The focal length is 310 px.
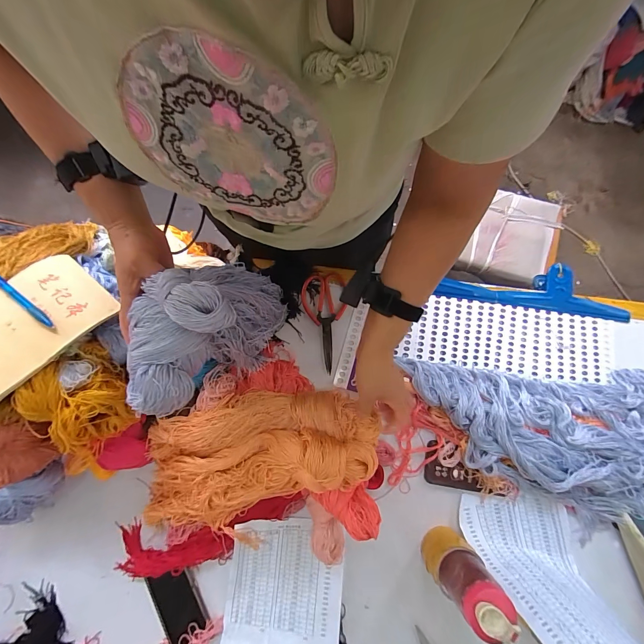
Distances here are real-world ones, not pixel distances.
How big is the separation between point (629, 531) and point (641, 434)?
0.17 metres

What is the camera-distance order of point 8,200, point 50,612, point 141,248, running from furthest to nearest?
point 8,200 > point 50,612 > point 141,248

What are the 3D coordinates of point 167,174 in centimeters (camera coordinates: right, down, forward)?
(-12.5, -12.0, 25.3)

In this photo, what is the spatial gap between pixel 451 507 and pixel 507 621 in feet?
0.64

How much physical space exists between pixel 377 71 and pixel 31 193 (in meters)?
1.95

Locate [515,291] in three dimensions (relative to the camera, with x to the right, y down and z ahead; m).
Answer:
(0.408, -0.064, 0.657)

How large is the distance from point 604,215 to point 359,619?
67.94 inches

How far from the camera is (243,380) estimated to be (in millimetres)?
594

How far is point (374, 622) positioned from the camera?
0.55 m

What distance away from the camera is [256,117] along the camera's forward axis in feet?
0.62

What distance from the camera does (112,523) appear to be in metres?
0.58

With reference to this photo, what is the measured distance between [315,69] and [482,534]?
722 millimetres

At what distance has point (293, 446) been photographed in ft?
1.61

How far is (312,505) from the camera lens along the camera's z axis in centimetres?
54.7

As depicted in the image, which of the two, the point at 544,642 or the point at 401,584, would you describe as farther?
the point at 401,584

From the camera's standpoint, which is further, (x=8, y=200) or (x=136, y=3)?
(x=8, y=200)

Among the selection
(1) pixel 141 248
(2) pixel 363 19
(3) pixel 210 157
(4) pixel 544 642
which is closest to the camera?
(2) pixel 363 19

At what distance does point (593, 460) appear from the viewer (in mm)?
551

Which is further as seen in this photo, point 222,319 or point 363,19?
point 222,319

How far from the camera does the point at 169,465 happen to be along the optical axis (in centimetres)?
54.4

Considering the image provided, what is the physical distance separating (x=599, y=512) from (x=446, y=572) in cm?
31.8

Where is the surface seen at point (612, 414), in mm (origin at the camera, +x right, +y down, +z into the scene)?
(538, 172, 578)

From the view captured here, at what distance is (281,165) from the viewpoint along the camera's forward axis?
0.726 feet
